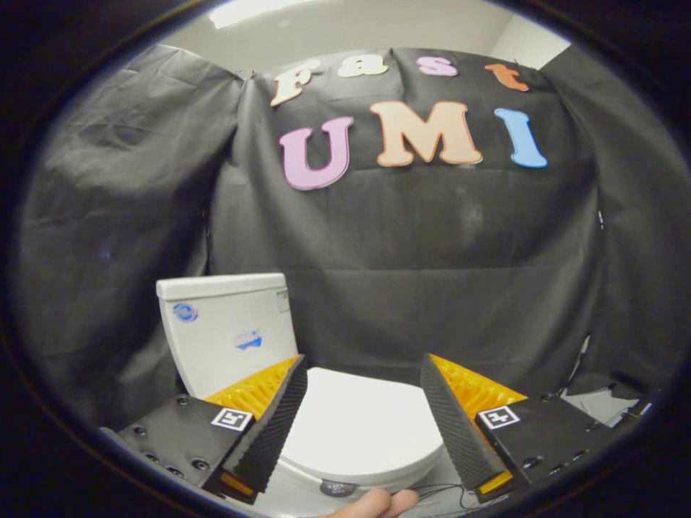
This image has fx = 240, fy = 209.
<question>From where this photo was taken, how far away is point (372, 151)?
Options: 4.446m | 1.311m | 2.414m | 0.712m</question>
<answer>0.712m</answer>
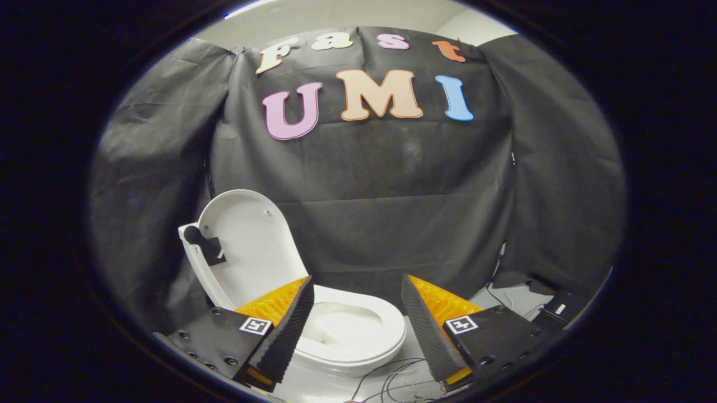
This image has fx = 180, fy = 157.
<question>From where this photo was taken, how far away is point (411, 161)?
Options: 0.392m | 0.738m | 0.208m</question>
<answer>0.738m</answer>
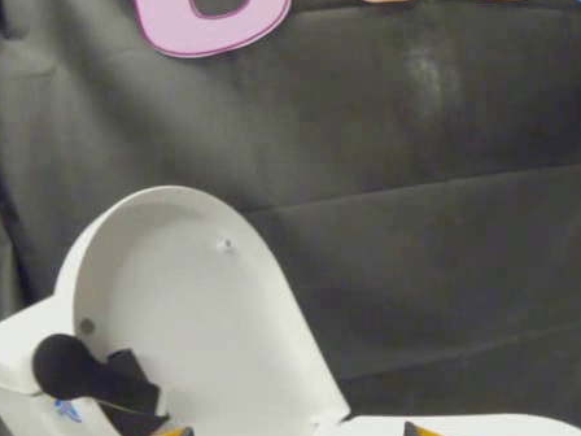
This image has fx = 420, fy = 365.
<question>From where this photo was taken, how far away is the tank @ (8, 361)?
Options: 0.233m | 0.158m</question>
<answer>0.233m</answer>
